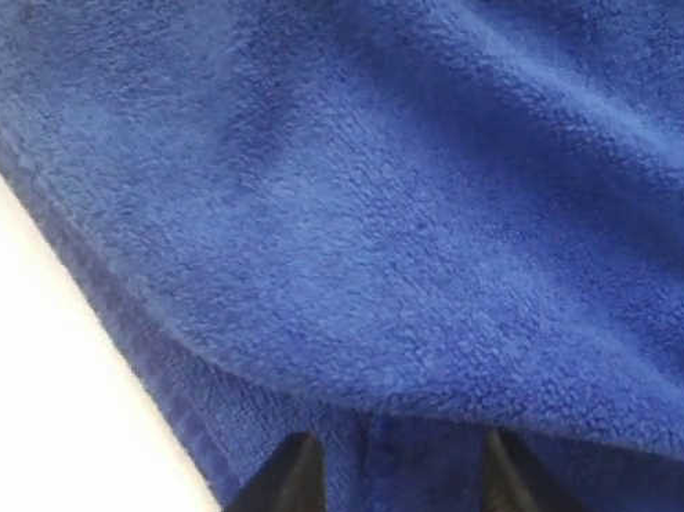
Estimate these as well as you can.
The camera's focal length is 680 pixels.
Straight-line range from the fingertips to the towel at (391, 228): 0.044 m.
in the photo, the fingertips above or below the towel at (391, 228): Below.
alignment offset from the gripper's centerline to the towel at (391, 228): Left by 0.001 m; up by 0.043 m.
